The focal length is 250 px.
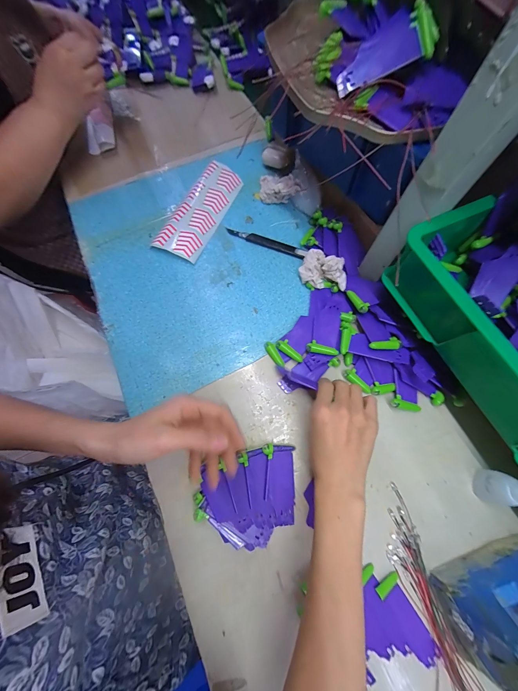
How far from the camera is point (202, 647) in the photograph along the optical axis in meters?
0.262

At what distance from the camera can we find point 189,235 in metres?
0.428

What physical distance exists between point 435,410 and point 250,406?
0.256m

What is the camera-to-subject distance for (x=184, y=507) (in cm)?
31.2

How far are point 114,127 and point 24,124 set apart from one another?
20.4 centimetres

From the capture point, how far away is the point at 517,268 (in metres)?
0.291

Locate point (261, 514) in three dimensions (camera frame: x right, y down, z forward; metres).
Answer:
(0.004, 0.203, 0.298)

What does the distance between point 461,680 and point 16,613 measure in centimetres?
40.9

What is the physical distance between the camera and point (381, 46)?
26.8cm

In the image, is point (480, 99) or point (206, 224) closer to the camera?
point (480, 99)

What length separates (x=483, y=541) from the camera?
290 mm

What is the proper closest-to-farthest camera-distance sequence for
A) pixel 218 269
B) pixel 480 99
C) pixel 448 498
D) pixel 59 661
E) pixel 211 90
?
pixel 59 661 → pixel 480 99 → pixel 448 498 → pixel 218 269 → pixel 211 90

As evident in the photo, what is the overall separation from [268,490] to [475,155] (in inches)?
15.39

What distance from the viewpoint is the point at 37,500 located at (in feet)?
0.717

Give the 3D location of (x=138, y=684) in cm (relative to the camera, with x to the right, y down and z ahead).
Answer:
(-13.8, 38.7, 28.4)

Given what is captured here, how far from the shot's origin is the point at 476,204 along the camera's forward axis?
0.928ft

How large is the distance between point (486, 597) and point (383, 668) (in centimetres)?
12.9

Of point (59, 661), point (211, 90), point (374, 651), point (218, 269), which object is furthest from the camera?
point (211, 90)

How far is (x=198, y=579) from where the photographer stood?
0.931 ft

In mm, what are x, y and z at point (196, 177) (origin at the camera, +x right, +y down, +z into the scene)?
(-117, -317, 468)

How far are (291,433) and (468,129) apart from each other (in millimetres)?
350

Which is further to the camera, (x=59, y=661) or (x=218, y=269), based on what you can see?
(x=218, y=269)

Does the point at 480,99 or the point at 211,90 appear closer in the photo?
the point at 480,99
